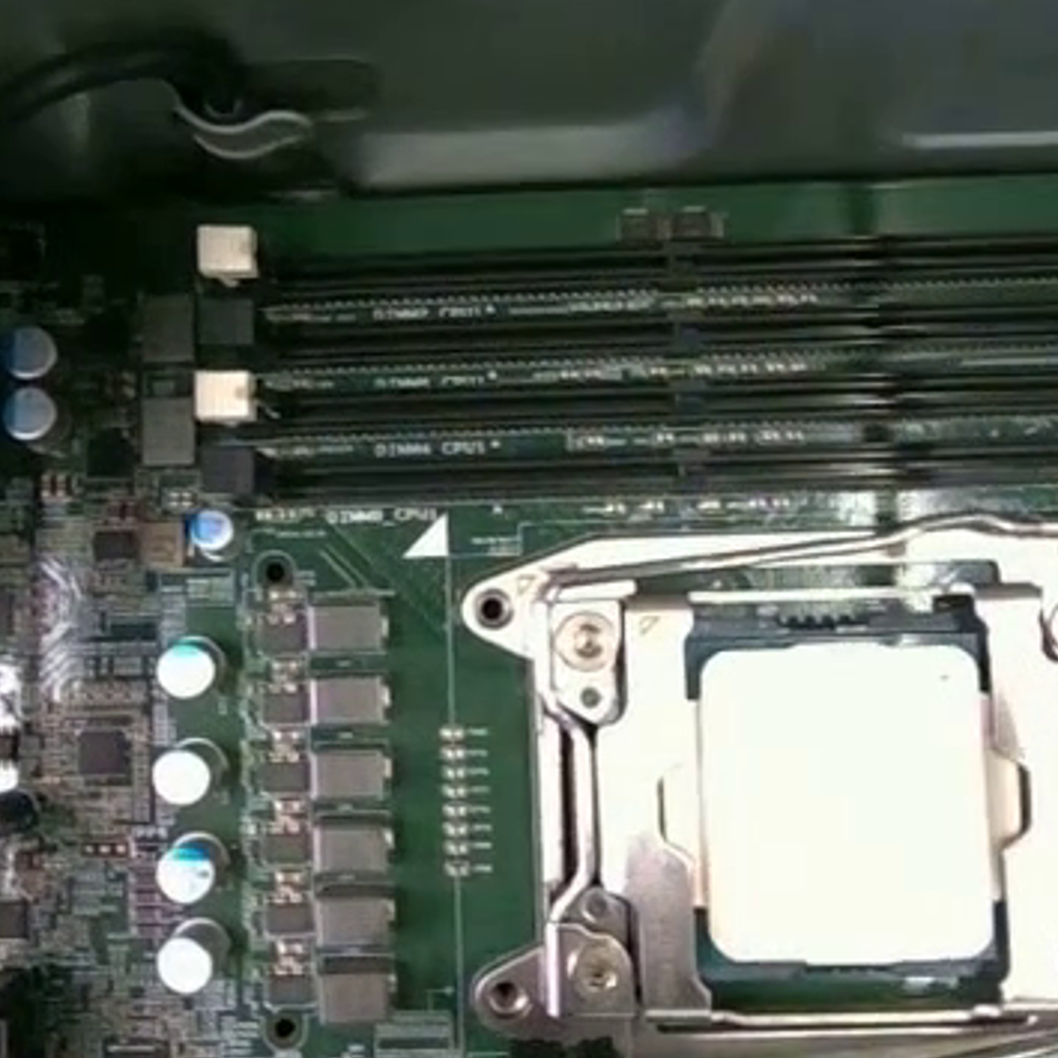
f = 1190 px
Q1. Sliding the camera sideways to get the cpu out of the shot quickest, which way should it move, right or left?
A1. left

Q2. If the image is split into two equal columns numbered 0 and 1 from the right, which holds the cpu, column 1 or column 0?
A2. column 0

